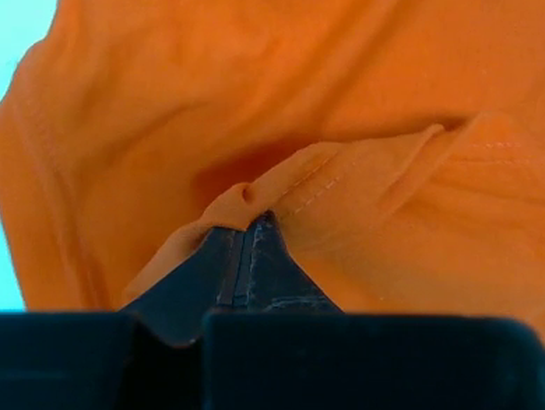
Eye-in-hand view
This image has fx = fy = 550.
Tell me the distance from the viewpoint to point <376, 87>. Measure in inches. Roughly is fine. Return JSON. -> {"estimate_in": 9}
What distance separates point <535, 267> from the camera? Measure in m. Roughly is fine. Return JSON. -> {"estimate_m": 0.23}
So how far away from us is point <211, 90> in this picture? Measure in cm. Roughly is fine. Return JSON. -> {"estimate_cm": 21}
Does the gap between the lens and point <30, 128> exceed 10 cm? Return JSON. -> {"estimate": true}
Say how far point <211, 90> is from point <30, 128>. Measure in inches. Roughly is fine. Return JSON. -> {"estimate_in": 3}
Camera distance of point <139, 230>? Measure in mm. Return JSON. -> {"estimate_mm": 225}
